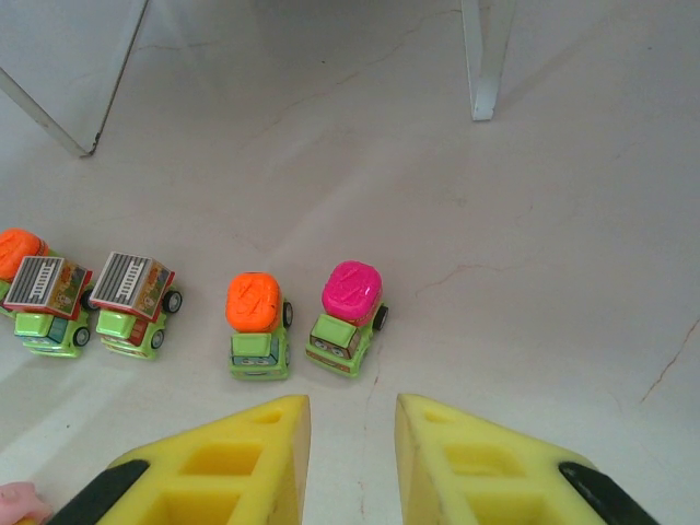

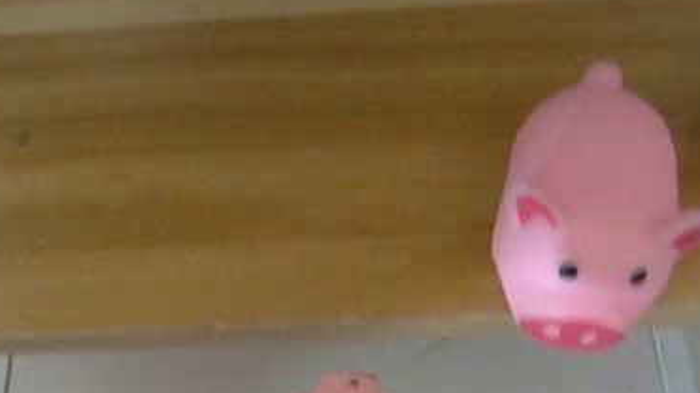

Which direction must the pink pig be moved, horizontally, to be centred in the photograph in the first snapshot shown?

right

